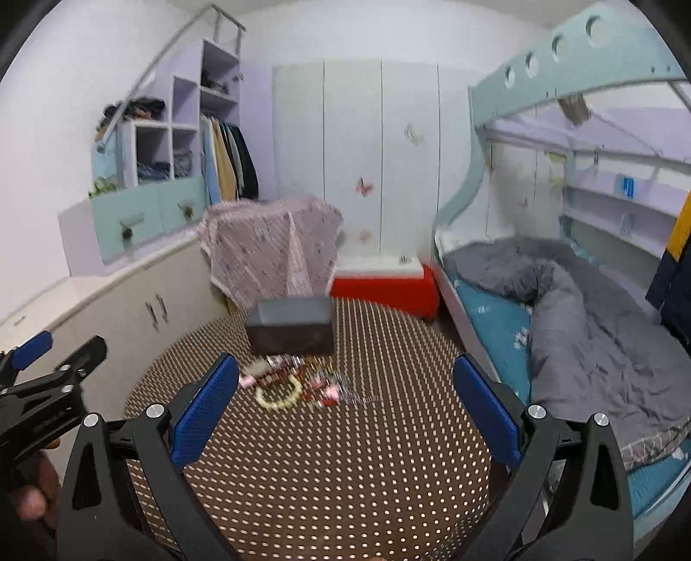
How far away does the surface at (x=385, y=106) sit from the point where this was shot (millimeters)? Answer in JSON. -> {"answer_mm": 1482}
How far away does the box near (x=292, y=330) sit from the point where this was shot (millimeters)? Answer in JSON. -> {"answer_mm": 406}
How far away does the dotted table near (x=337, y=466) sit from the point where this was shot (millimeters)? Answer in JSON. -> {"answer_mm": 241}
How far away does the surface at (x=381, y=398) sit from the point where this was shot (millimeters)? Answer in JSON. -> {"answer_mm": 337}
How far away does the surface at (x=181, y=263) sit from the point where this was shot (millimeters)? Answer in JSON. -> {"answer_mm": 998}
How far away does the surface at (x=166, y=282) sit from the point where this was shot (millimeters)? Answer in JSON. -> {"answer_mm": 901}
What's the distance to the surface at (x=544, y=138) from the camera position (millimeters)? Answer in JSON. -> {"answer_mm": 1331}
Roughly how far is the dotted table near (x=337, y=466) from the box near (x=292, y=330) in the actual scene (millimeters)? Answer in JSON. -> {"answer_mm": 220}
